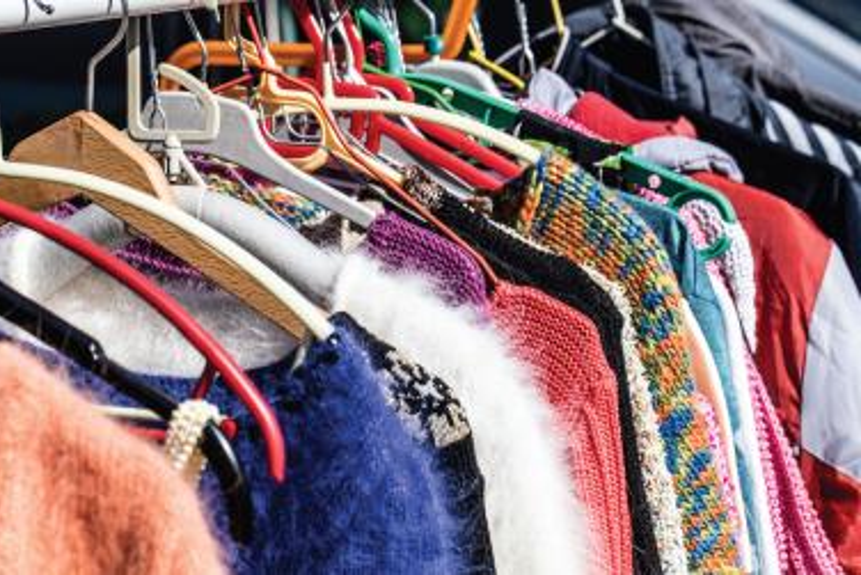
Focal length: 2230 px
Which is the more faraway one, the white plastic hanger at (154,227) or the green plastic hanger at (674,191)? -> the green plastic hanger
